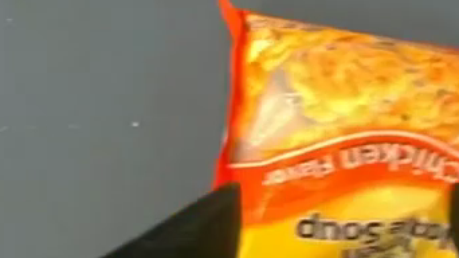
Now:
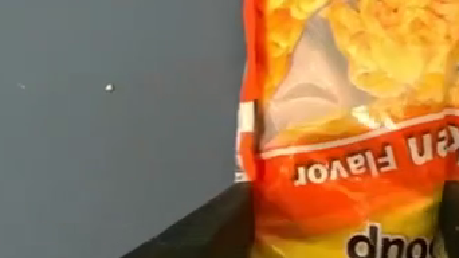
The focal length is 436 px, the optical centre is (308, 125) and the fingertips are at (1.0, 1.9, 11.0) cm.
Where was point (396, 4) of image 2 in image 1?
[333, 59]
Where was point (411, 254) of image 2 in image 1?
[346, 232]
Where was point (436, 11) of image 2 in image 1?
[361, 63]
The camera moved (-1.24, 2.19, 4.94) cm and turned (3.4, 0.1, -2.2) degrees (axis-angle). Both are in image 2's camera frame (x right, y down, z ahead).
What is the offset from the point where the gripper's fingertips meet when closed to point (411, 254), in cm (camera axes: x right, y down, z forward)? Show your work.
In image 1: (346, 232)
Lens distortion: small
Without the rotation = (346, 232) rotated by (-3.4, -0.1, 2.2) degrees = (341, 261)
Parallax in x = 341 - 411 = -70 px
Pixels from centre = 341 - 308 = 33 px
Depth = (focal length * move right - pixels from centre * move ahead) / parallax = (436 * (-1.24) - 33 * 4.94) / (-70) = (-540.64 - 163.02) / (-70) = -703.66 / (-70) = 10.1 cm
Right of the camera = (x - centre x) * depth / focal length = (411 - 308) * 10.1 / 436 = 2.4 cm
Down from the camera = (y - centre y) * depth / focal length = (254 - 125) * 10.1 / 436 = 3.0 cm
Offset = (right, down, depth) - fingertips = (2.4, 3.0, 10.1) - (1.0, 1.9, 11.0) = (1.4, 1.1, -0.9) cm
Between the fingers? yes
